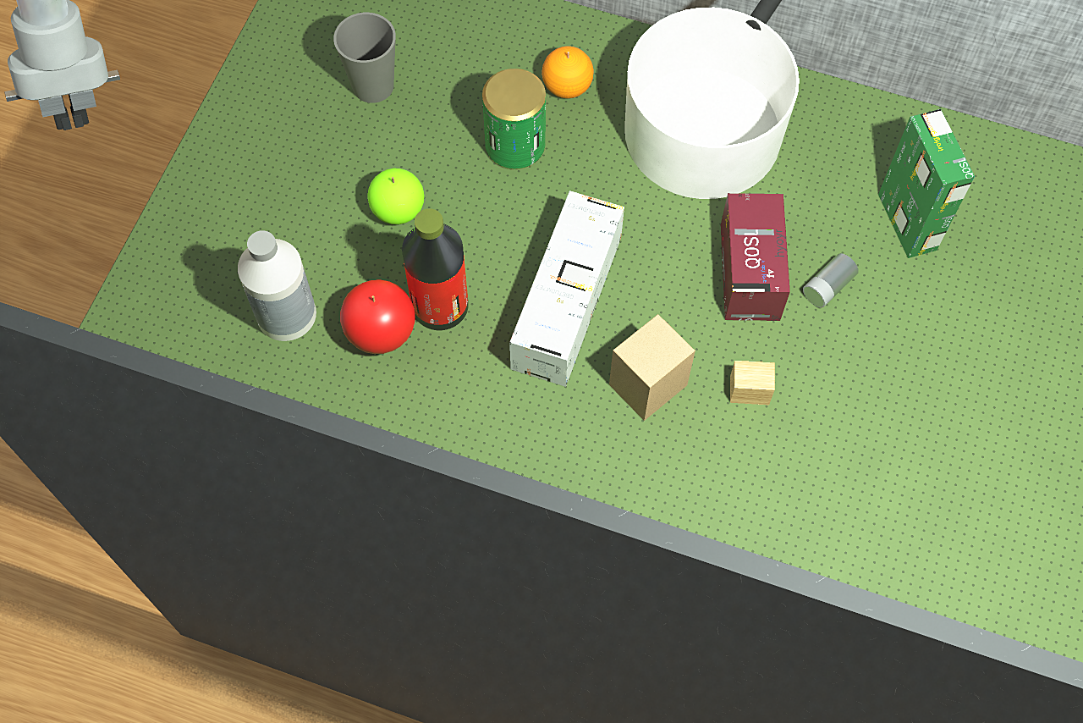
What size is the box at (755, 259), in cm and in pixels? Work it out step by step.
Physical size ≈ 14.5 cm
Endpoints: (752, 194), (758, 320)
Size in pixels = √((758 - 752)² + (320 - 194)²) = 126 px
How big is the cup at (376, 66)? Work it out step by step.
Physical size ≈ 10.6 cm
Endpoints: (355, 14), (388, 96)
Size in pixels = √((388 - 355)² + (96 - 14)²) = 88 px
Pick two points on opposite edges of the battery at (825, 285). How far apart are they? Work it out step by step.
Physical size ≈ 6.9 cm
Endpoints: (809, 301), (852, 260)
Size in pixels = √((852 - 809)² + (301 - 260)²) = 59 px
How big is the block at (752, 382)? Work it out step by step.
Physical size ≈ 4.8 cm
Endpoints: (730, 382), (773, 382)
Size in pixels = 773 - 730 = 43 px
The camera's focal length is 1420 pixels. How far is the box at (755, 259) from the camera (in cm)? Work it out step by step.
Depth = focal length × physical size / size in pixels = 1420 × 14.5 / 126 = 163.4 cm
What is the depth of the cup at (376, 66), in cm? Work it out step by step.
Depth = focal length × physical size / size in pixels = 1420 × 10.6 / 88 = 171.0 cm
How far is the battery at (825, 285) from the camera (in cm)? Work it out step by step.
Depth = focal length × physical size / size in pixels = 1420 × 6.9 / 59 = 166.1 cm
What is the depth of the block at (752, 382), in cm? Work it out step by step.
Depth = focal length × physical size / size in pixels = 1420 × 4.8 / 43 = 158.5 cm
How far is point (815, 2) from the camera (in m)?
2.063
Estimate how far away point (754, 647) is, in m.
1.293
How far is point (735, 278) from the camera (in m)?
1.597
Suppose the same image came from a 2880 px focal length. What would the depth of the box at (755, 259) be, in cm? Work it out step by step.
Depth = focal length × physical size / size in pixels = 2880 × 14.5 / 126 = 331.4 cm
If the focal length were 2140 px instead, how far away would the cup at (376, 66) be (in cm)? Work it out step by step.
Depth = focal length × physical size / size in pixels = 2140 × 10.6 / 88 = 257.8 cm
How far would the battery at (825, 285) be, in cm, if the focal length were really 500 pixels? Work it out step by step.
Depth = focal length × physical size / size in pixels = 500 × 6.9 / 59 = 58.5 cm
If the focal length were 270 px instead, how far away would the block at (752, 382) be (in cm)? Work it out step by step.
Depth = focal length × physical size / size in pixels = 270 × 4.8 / 43 = 30.1 cm
